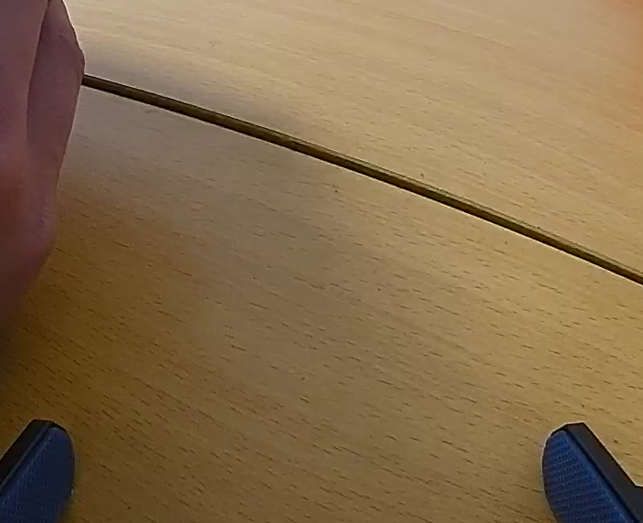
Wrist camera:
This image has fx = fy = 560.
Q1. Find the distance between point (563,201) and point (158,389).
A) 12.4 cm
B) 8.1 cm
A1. A) 12.4 cm

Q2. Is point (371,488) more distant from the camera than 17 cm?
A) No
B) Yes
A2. A) No

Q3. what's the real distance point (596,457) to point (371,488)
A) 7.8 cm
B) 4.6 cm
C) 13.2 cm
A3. B) 4.6 cm

